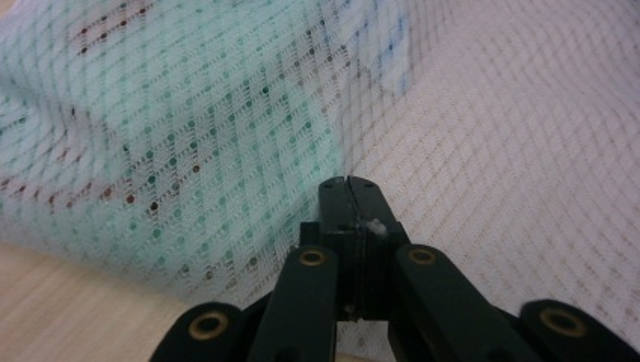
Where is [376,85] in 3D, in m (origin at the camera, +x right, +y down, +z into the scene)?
(0.027, -0.046, 0.157)

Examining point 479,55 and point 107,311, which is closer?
point 107,311

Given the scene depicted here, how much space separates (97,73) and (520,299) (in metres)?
0.202

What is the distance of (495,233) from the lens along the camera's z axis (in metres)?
0.138

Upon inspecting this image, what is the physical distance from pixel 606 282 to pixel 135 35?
0.741 feet

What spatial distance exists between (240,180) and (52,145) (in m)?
0.085

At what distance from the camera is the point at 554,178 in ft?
0.477

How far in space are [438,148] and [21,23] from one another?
0.197 m

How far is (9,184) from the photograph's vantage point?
0.438 feet

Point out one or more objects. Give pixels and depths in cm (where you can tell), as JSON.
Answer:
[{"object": "mesh", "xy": [467, 151]}, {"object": "green cloth", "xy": [187, 128], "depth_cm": 14.1}]

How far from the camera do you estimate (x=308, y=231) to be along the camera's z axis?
0.297 ft

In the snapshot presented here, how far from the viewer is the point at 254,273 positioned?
0.112 meters

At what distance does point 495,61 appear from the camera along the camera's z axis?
6.55 inches

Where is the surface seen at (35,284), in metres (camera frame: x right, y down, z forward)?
(-0.113, 0.041, 0.129)

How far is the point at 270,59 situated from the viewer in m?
0.151

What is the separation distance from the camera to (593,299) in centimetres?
12.7

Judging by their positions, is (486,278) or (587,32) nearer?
(486,278)

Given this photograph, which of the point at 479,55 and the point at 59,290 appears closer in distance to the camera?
the point at 59,290
